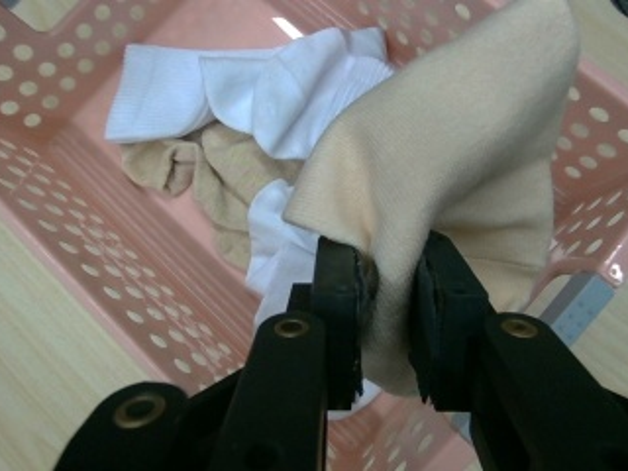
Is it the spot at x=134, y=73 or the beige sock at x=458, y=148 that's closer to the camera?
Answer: The beige sock at x=458, y=148 sits closer.
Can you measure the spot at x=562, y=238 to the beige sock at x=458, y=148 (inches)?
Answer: Close to 6.0 in.
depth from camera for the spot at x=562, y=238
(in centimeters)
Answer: Roughly 20.3 cm from the viewpoint.
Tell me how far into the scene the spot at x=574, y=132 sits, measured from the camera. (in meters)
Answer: Depth: 0.193 m.
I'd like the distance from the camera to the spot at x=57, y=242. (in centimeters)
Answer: Its depth is about 19.5 cm.
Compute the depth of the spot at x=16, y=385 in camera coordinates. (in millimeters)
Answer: I'd estimate 268 mm.
